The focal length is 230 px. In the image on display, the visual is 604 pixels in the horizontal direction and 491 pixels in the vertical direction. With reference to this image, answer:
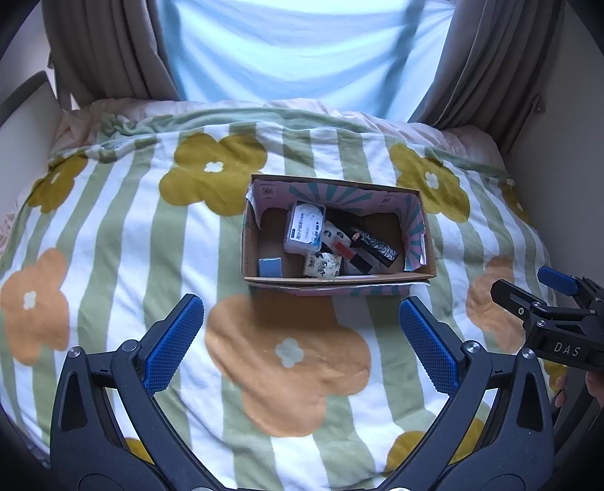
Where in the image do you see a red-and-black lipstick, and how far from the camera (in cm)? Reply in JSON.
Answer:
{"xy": [349, 253], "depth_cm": 40.4}

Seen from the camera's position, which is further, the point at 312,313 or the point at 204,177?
the point at 204,177

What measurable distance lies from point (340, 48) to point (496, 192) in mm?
821

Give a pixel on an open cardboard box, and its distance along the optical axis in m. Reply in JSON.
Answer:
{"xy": [264, 281], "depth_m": 0.322}

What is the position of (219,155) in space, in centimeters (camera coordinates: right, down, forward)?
(-20.1, -18.7, 52.5)

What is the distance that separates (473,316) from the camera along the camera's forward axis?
0.417 meters

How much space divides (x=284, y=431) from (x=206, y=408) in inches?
4.94

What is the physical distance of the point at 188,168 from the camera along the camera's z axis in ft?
1.610

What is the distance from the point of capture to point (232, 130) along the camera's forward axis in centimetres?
55.2

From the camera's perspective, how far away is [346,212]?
1.533 feet

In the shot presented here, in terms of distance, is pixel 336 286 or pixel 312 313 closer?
pixel 336 286

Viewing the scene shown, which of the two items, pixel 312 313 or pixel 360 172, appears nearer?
pixel 312 313

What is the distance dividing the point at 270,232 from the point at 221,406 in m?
0.325

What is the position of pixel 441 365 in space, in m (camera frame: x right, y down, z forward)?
(0.053, 0.050, 0.065)

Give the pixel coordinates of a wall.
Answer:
(566, 132)

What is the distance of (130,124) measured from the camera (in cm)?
55.1

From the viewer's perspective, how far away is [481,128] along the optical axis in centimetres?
76.6

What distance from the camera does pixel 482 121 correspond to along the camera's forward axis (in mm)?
737

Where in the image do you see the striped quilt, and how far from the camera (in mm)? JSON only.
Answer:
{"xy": [113, 245], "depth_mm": 358}

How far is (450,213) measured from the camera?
0.526 m

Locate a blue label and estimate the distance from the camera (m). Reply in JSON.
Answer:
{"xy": [304, 232], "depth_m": 0.385}

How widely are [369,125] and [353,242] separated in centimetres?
43.0

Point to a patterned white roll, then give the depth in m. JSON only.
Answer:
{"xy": [322, 264], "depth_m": 0.410}
